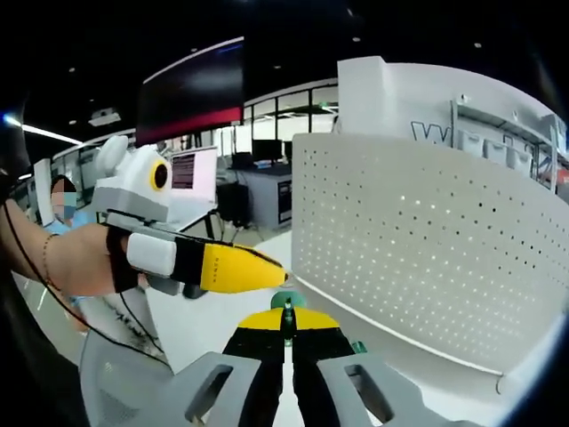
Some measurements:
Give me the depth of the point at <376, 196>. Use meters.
0.285 meters
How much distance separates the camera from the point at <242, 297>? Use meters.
0.435 meters
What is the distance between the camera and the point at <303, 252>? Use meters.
0.459 meters
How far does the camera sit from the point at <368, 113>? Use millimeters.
2129 millimeters
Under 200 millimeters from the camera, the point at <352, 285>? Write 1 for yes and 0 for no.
0
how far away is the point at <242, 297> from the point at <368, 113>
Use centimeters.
268.1 centimeters
